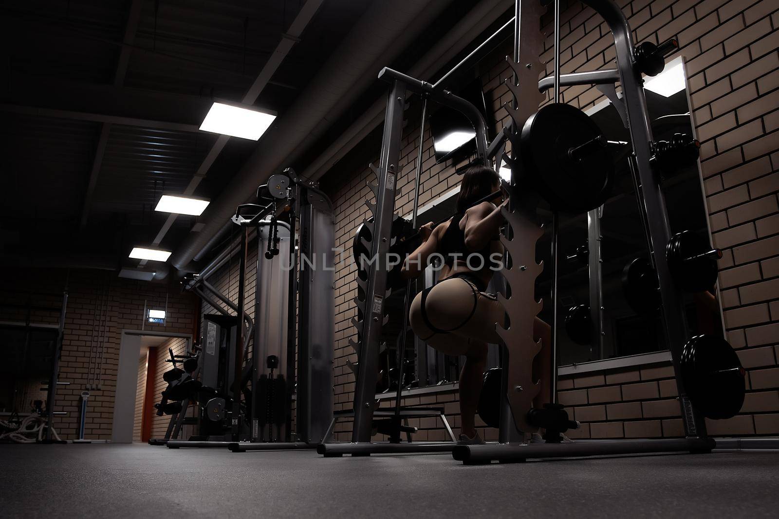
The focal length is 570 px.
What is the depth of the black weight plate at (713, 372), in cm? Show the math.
Opposite edges: (713, 335), (713, 419)
True size ~ 30.4 cm
Apparent size = 419 - 335 = 84 px
Distance from the camera = focal length * true size / apparent size = 570 * 30.4 / 84 = 206.3 cm
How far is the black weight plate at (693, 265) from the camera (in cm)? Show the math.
Opposite edges: (694, 231), (694, 292)
True size ~ 24.0 cm
Apparent size = 292 - 231 = 61 px
Distance from the camera = focal length * true size / apparent size = 570 * 24.0 / 61 = 224.3 cm
